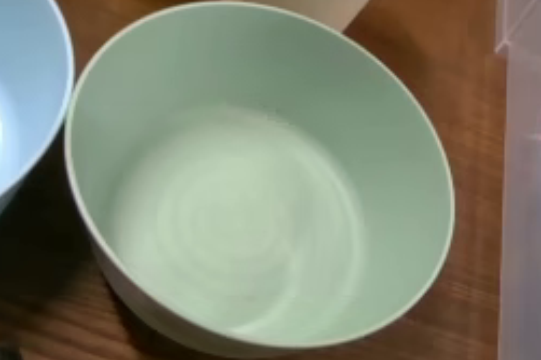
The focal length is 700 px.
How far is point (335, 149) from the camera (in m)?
0.264
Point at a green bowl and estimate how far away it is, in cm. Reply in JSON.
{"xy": [261, 173], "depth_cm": 25.3}
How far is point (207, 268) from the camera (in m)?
0.224
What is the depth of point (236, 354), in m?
0.196
